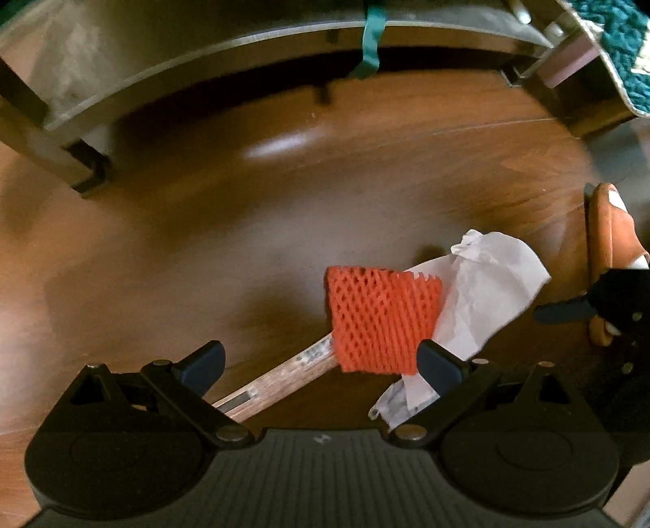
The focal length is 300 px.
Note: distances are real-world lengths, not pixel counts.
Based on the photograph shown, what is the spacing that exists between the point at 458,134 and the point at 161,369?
1.132 ft

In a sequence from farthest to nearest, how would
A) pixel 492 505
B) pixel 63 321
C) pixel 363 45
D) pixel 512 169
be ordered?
pixel 512 169, pixel 63 321, pixel 363 45, pixel 492 505

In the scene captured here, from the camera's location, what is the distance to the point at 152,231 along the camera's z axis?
236 millimetres

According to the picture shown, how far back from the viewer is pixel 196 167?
24.6 cm

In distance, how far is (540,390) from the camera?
65mm

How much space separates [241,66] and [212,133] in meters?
0.09

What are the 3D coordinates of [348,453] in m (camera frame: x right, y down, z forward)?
(0.005, 0.038, 0.054)

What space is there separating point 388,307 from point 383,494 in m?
0.20

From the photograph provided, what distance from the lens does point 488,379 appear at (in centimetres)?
7.8

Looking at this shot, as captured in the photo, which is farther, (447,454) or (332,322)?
(332,322)

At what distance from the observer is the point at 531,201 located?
305 millimetres

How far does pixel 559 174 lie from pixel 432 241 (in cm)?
26.5

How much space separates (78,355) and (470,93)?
1.728ft

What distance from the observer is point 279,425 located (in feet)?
0.79

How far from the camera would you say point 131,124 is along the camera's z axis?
0.777ft

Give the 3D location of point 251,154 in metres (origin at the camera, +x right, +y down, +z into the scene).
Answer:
(-0.063, -0.104, 0.255)

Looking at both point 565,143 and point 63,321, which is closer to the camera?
point 63,321

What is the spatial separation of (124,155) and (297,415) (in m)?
0.29

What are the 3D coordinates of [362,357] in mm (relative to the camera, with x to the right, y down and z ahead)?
(32, 69, 234)

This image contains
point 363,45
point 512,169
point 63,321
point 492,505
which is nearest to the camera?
point 492,505

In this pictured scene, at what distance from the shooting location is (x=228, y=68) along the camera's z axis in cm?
17.1

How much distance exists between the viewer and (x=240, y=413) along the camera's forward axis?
234 mm

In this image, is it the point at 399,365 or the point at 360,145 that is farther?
the point at 360,145
